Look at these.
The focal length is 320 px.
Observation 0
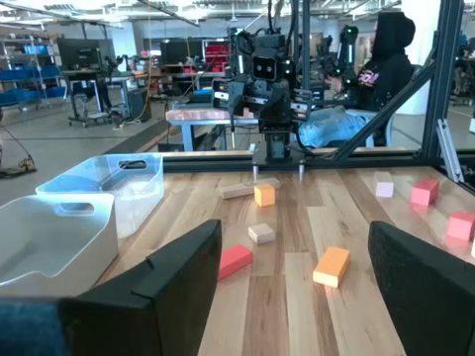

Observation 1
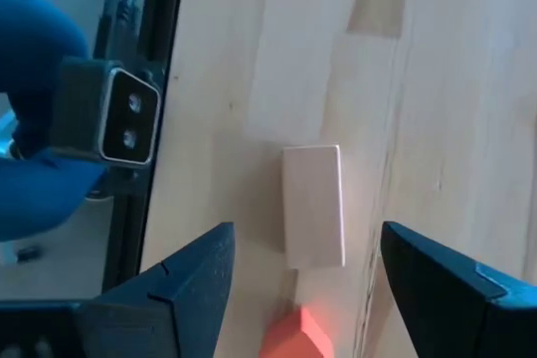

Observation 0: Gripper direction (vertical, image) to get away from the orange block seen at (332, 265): up.
